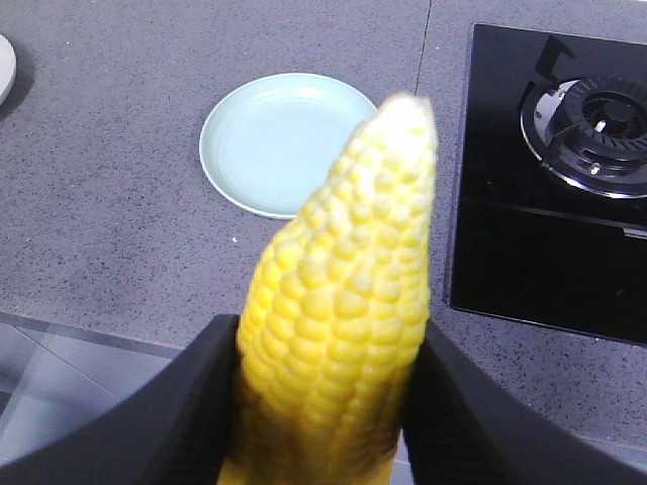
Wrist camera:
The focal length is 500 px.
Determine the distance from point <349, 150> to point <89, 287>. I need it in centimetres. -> Roughly 43.5 centimetres in a straight line.
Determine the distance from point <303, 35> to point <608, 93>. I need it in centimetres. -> Roughly 37.1 centimetres in a straight line.
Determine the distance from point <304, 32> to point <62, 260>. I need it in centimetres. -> Roughly 41.2 centimetres in a straight line.
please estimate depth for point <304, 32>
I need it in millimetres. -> I'd estimate 666 millimetres.
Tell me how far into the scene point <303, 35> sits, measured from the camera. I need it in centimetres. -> Estimated at 66.2 centimetres.
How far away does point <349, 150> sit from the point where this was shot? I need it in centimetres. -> 9.9 centimetres.
